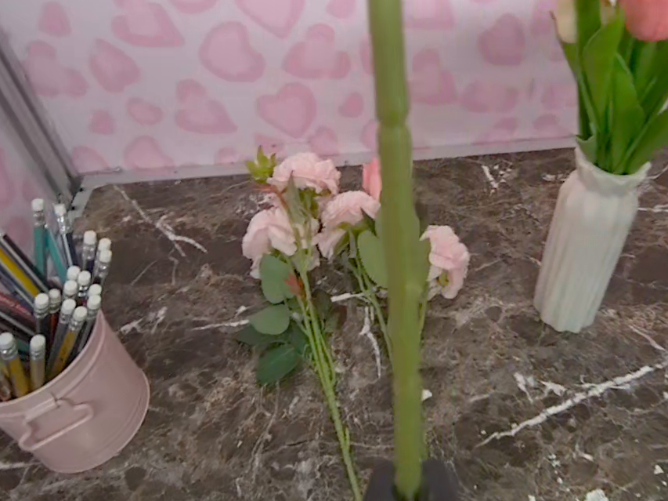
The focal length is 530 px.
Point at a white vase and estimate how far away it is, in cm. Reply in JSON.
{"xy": [600, 198], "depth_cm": 38.8}
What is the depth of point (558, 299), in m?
0.468
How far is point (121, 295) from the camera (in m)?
0.530
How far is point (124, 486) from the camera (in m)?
0.410
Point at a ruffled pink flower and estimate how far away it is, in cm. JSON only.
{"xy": [449, 254], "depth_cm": 50.6}
